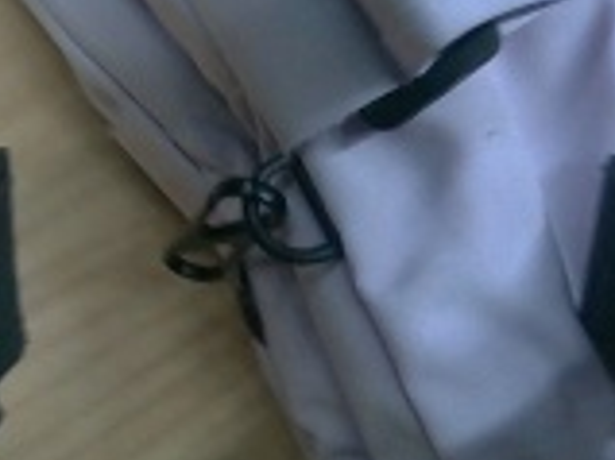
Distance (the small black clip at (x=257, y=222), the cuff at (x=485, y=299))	26 millimetres.
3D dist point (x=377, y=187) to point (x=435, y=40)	19 millimetres.
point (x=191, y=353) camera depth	126 millimetres.
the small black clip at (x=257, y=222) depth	91 millimetres.
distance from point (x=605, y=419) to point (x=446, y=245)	26 millimetres.
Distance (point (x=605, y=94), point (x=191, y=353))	67 millimetres.
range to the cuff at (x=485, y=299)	92 millimetres.
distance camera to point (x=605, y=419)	95 millimetres.
